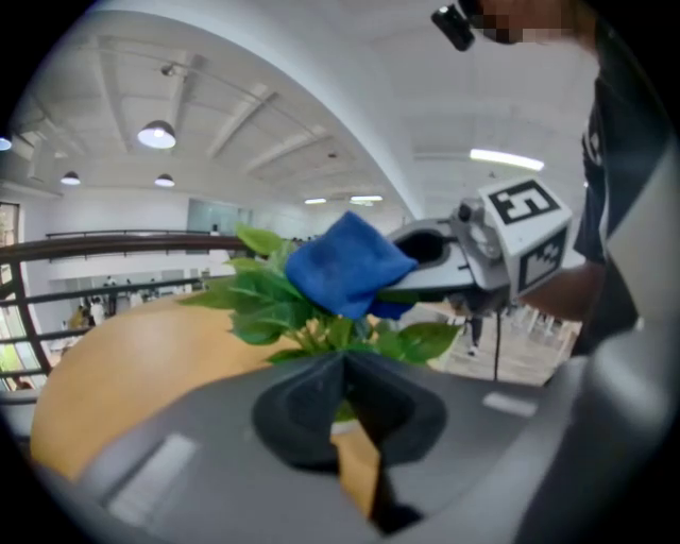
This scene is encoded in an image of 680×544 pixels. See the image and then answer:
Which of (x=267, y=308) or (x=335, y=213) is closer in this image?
(x=267, y=308)

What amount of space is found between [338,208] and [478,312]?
6.679 metres

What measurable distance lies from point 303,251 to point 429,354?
0.157 m

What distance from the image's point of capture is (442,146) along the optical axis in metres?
2.639

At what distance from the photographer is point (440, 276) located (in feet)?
0.410

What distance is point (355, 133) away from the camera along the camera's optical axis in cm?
131.9

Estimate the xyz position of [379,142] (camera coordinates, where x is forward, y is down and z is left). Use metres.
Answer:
(1.755, -1.744, -0.501)

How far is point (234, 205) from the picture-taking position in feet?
15.796

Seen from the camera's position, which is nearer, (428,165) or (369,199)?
(428,165)

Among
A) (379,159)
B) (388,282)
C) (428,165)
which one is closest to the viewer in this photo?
(388,282)

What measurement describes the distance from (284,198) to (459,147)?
6267 mm

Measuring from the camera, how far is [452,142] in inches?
96.10

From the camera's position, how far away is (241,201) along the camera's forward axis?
197.21 inches

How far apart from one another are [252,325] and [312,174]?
224.26 inches

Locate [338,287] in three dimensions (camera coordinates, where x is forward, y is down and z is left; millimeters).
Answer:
(125, 11, 3)

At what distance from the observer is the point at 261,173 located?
481.4 cm

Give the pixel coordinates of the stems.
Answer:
(320, 339)

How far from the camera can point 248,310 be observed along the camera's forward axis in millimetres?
134
